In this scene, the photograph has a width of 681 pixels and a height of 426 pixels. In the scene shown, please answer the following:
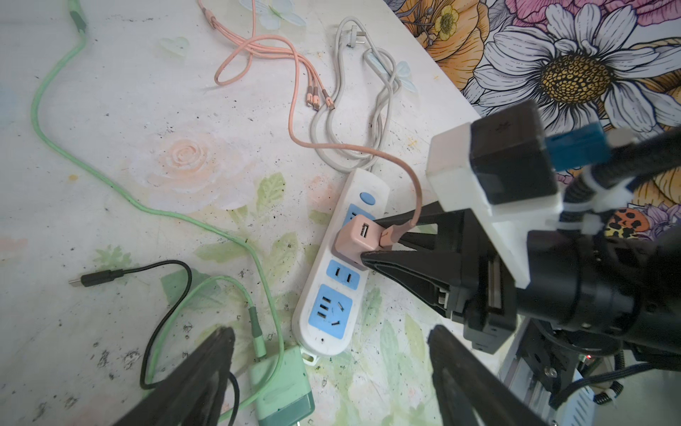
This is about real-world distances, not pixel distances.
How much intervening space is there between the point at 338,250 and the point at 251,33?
0.345 meters

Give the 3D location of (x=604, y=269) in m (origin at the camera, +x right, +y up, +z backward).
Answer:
(0.154, -0.034, -0.135)

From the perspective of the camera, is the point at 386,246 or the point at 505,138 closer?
the point at 505,138

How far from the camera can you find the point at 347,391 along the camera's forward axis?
216 millimetres

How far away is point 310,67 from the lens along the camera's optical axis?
37.9 cm

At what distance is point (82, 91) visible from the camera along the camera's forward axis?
0.783ft

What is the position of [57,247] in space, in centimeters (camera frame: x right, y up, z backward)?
(-21.1, -3.1, -18.4)

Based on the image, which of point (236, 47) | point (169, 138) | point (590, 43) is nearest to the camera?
point (169, 138)

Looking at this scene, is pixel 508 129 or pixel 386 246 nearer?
pixel 508 129

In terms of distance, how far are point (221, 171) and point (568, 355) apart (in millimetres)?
485

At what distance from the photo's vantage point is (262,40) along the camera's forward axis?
369mm

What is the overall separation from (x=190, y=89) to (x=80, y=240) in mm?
184

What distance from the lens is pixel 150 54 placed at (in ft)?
0.934

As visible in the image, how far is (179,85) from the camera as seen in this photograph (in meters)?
0.282

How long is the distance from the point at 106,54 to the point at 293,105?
0.685 ft

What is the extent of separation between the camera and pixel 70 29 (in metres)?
0.260

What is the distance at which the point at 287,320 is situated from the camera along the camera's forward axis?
0.223m

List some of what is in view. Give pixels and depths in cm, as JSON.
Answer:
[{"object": "white plastic power strip", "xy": [328, 317], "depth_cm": 21.1}]
